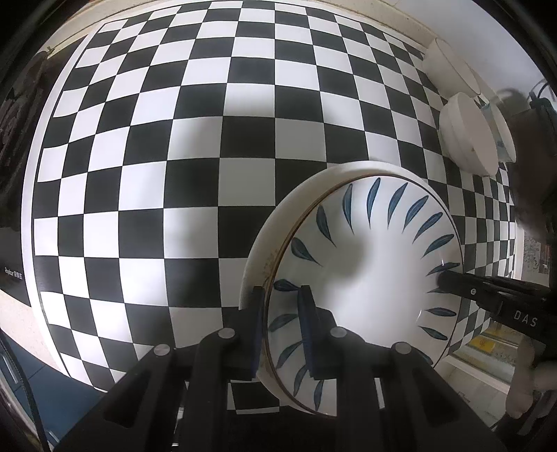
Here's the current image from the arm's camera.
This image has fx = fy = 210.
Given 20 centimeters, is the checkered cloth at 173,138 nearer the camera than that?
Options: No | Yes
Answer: Yes
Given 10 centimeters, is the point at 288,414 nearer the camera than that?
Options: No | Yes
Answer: No
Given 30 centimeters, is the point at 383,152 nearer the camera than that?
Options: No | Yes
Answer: Yes
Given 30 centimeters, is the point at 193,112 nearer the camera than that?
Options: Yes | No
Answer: Yes
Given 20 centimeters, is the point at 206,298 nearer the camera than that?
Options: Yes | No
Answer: Yes
